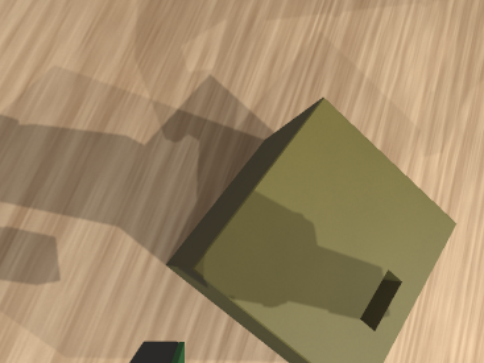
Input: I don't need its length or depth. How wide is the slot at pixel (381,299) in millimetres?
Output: ~7 millimeters
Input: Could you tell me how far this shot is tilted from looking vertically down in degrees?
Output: ~21 degrees
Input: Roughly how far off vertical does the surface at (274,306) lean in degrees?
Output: ~90 degrees
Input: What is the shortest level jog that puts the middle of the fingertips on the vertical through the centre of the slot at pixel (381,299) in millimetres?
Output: ~33 millimeters
